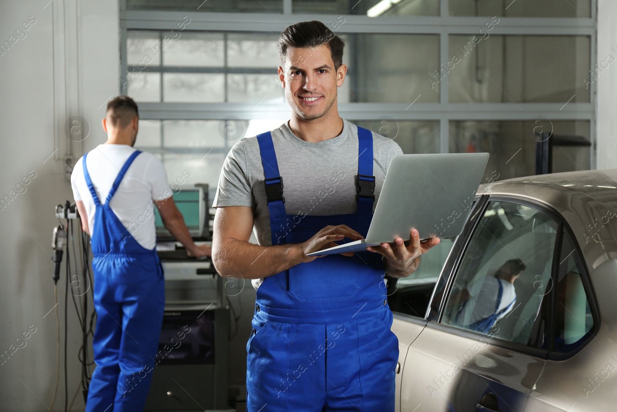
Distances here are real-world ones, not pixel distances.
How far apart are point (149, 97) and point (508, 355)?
10.5 ft

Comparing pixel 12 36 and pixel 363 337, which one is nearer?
pixel 363 337

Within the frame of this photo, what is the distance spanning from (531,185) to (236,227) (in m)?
0.76

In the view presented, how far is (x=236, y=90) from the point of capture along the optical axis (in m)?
3.75

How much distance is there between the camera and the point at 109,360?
263 cm

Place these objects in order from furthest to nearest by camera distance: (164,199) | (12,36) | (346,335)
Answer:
(12,36) > (164,199) > (346,335)

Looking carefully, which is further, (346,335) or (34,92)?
(34,92)

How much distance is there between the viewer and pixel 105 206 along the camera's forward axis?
2.59 meters

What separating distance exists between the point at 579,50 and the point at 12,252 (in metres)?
4.37

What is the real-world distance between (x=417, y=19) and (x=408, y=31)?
11 centimetres

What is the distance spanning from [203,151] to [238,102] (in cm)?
44

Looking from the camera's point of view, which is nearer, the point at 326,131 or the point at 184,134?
the point at 326,131

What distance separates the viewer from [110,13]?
334 cm

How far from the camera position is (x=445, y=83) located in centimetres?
385

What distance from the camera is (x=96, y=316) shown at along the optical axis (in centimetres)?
333

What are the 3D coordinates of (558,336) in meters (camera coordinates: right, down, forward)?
(0.52, 0.27, 1.05)

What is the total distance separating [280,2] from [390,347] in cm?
305

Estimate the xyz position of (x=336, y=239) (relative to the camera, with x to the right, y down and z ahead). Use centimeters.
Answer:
(6, 7, 108)

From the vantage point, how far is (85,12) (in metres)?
3.31

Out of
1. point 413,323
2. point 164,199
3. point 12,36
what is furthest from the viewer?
point 12,36

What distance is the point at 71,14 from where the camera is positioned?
10.8ft

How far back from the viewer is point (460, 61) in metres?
3.87

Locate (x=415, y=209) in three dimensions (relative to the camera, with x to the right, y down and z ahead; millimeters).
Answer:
(226, 7, 1067)
